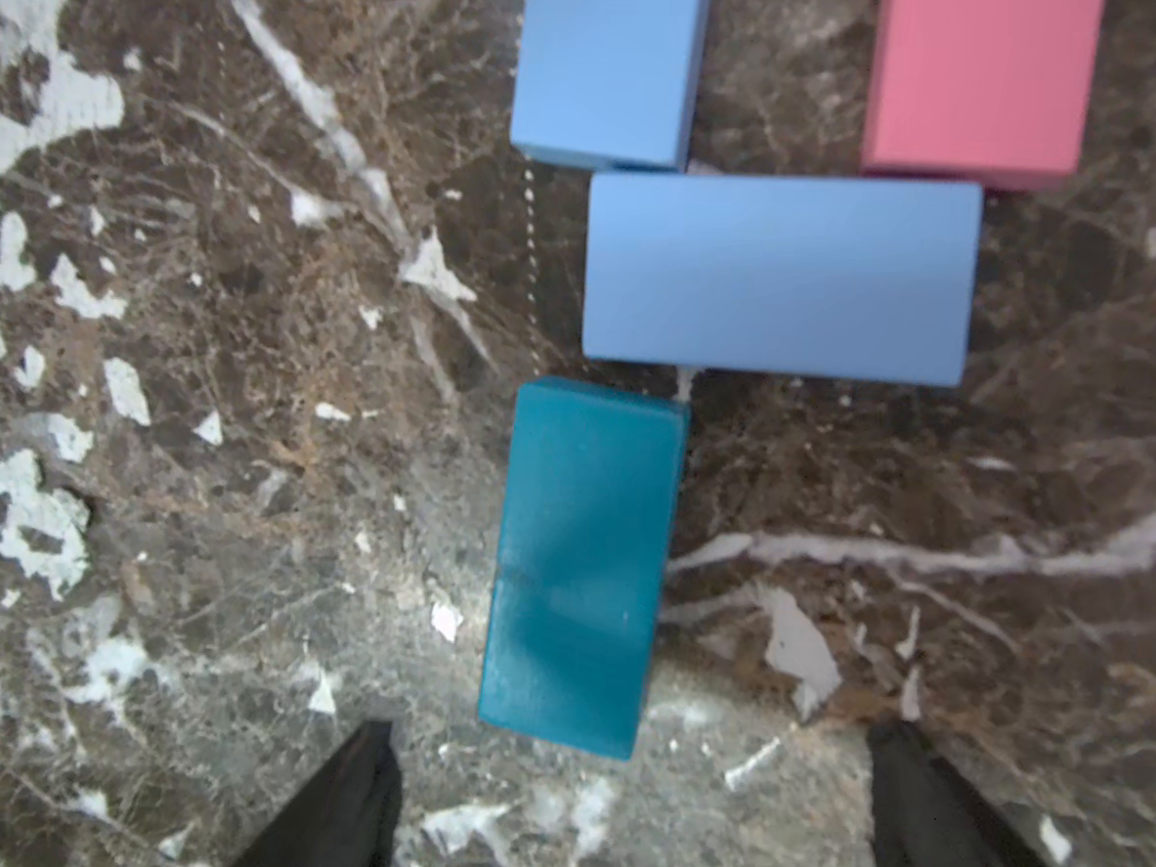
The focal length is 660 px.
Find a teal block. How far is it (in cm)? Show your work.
Location: (594, 463)
Opposite edges: (550, 740), (607, 389)
Apparent size = √((607 - 550)² + (740 - 389)²) = 356 px
Actual size ≈ 5.9 cm
Distance = focal length × actual size / apparent size = 660 × 5.9 / 356 = 10.9 cm
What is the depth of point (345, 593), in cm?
14.1
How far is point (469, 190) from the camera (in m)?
0.128
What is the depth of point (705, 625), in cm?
12.8
